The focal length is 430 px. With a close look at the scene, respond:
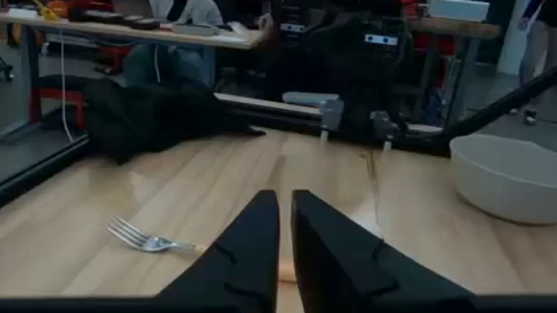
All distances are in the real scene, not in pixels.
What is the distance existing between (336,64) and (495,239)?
35.9 cm

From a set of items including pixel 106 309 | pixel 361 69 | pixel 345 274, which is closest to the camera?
pixel 106 309

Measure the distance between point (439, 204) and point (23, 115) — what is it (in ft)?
10.322

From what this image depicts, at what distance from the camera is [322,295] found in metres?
0.082

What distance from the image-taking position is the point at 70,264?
0.368 metres

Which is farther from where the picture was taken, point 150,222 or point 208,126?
point 208,126

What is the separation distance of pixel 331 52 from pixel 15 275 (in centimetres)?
54.6

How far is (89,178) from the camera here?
522 millimetres

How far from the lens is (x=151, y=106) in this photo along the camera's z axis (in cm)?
64.8

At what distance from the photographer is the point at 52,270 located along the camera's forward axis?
1.178ft

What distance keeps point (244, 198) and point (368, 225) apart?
0.495ft

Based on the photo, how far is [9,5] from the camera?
2679mm

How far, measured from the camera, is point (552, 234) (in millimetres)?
548

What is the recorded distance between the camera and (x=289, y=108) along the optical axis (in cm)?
87.2

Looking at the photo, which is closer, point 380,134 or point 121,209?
point 121,209

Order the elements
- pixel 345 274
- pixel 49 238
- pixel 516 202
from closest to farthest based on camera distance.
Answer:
pixel 345 274 → pixel 49 238 → pixel 516 202

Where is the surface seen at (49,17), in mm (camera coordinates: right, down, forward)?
(-1322, -801, 2341)

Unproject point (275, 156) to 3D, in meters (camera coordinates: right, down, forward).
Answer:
(-0.006, 0.000, 0.672)

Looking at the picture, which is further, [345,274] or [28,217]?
[28,217]

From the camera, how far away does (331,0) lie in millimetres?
567

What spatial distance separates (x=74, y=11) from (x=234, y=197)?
7.857 feet

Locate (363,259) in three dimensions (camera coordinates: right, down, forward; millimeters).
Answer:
(13, 17, 71)

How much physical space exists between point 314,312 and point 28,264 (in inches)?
14.15
